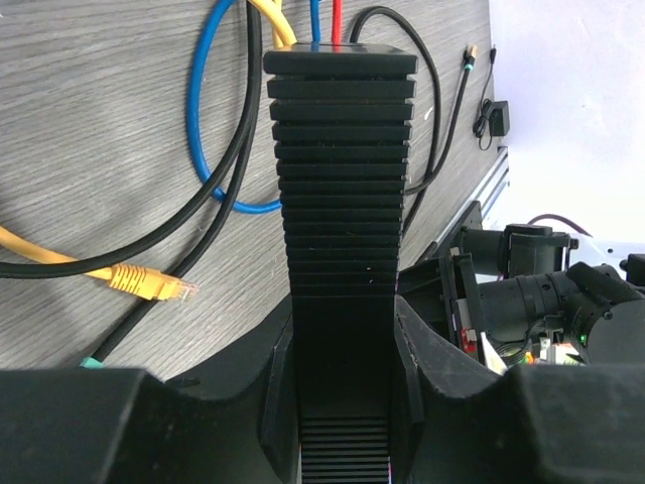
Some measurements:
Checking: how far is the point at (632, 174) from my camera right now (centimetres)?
around 69 centimetres
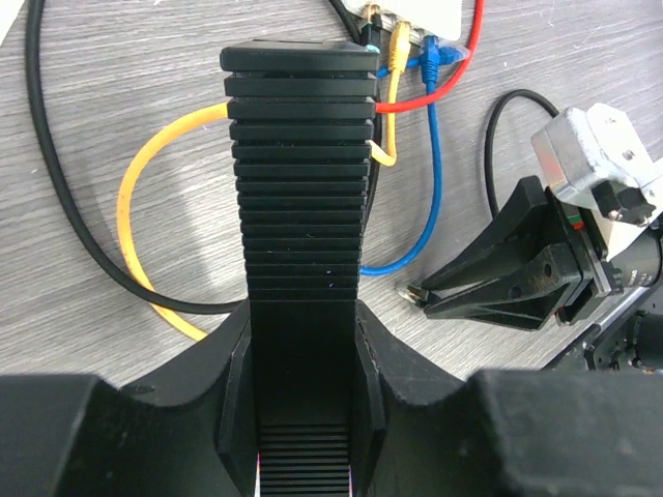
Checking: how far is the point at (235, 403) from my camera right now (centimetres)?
around 8 centimetres
